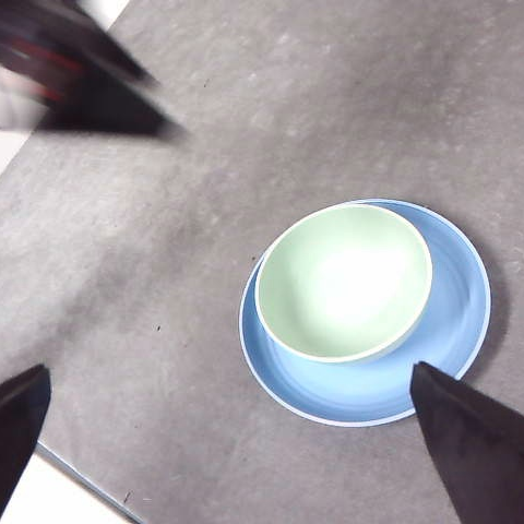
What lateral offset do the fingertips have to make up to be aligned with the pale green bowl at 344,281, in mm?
100 mm to the right.

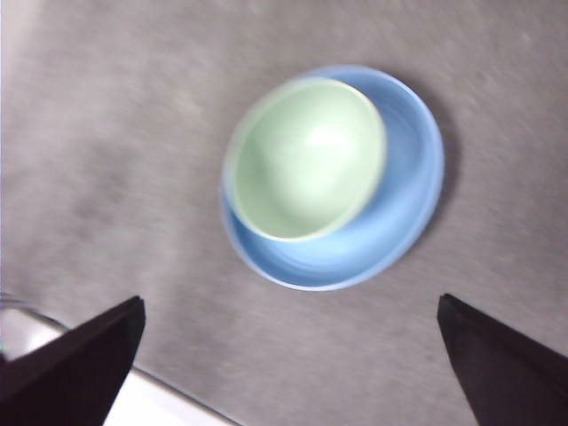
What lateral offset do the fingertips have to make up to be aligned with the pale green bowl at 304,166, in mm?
13 mm to the right.

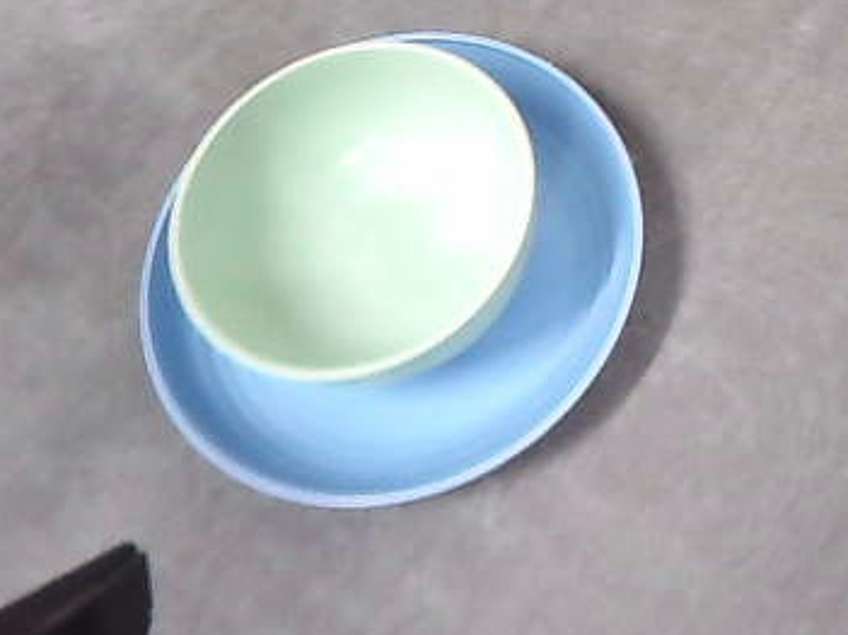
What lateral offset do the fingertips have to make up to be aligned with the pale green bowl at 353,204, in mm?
78 mm to the left.

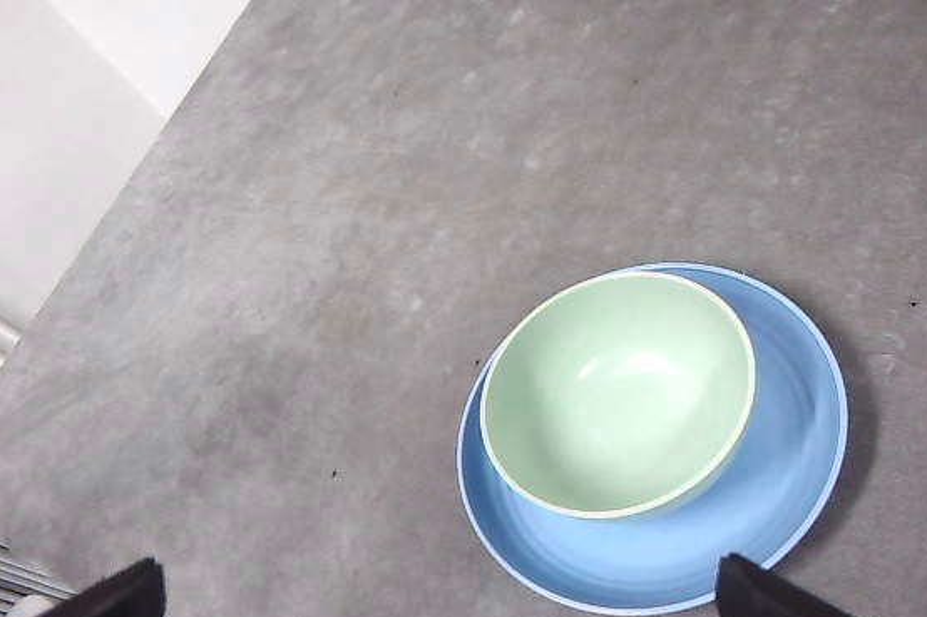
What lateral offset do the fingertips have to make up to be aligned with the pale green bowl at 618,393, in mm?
100 mm to the right.

